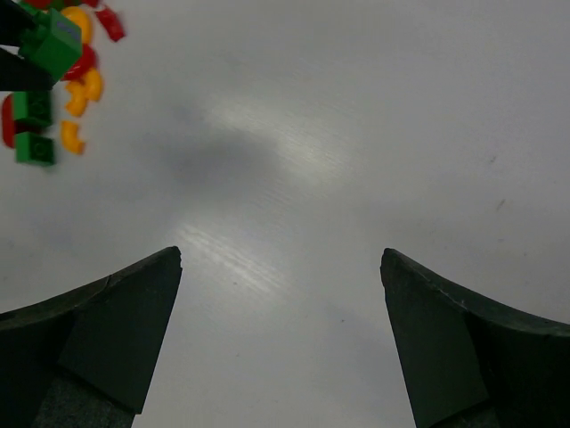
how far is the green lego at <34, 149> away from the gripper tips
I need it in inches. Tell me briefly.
Around 14.7 inches, I'd say.
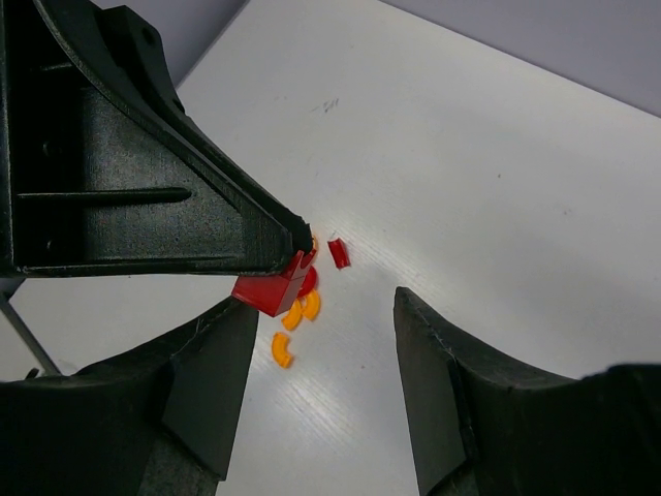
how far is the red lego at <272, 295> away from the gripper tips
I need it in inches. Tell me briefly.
Around 1.0 inches, I'd say.
